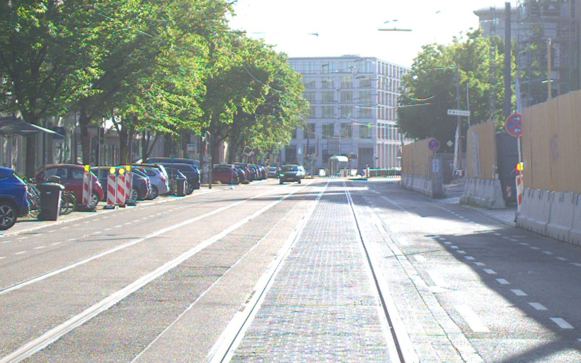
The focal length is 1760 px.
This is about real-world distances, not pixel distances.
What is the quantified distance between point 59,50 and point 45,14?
10.7 m

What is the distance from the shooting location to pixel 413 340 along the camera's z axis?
602 inches

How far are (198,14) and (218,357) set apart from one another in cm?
5604

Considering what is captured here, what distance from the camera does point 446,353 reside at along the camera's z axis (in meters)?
14.1

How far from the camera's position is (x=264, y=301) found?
1930cm

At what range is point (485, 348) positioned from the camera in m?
14.4

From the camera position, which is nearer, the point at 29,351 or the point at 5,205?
the point at 29,351

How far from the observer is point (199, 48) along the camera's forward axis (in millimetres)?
71499

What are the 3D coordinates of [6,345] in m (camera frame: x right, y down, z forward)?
(-2.38, 1.36, 14.75)

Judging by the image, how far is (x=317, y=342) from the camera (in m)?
14.9

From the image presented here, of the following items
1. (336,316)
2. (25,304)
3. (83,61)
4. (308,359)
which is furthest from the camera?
(83,61)

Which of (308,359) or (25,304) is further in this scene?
(25,304)

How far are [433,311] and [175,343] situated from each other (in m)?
4.00

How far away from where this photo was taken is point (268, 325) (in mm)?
16422

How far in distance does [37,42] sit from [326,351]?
42.3 meters

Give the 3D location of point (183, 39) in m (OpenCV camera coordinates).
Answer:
(-3.68, -4.88, 60.71)

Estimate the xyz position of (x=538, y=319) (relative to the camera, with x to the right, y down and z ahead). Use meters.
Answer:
(2.44, 1.35, 17.38)

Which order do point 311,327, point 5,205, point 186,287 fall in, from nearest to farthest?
point 311,327 < point 186,287 < point 5,205

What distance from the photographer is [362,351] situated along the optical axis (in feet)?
46.2

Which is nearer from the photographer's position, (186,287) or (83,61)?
(186,287)

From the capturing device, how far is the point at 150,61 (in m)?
68.9

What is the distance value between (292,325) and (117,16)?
40547 mm

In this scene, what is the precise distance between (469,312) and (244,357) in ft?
14.6
